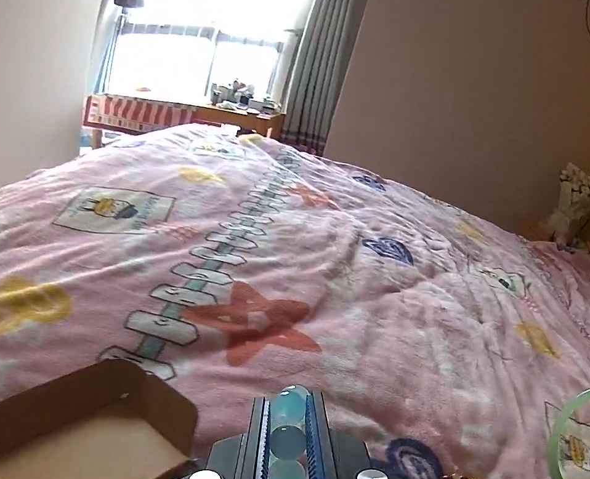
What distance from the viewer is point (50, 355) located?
1.012ft

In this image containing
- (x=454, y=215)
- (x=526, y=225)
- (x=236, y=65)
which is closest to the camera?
(x=454, y=215)

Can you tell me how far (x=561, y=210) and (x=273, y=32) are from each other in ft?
6.990

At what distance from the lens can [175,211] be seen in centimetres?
67.6

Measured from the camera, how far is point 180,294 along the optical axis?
0.454 metres

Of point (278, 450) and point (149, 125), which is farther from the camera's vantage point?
point (149, 125)

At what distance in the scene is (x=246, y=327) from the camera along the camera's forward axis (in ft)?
1.433

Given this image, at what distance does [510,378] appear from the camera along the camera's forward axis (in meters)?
0.496

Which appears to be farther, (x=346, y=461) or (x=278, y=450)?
(x=278, y=450)

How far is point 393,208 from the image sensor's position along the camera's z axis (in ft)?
3.603

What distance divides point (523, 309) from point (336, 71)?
78.43 inches

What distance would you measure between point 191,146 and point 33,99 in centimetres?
103.4

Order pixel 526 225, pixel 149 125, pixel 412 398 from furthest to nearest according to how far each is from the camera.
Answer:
1. pixel 149 125
2. pixel 526 225
3. pixel 412 398

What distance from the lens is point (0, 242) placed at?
0.443 meters

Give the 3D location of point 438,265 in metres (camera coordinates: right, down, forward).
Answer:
(0.322, 0.049, 0.811)

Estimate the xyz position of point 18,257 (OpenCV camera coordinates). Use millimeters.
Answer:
(-384, 4, 429)

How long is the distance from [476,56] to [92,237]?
196.0 cm

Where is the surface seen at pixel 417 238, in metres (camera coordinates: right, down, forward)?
(0.302, -0.010, 0.910)

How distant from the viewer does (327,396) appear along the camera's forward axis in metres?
0.372

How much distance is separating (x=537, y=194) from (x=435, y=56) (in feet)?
2.976

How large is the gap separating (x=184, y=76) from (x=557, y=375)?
2835 millimetres

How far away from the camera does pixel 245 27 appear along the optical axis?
2433mm
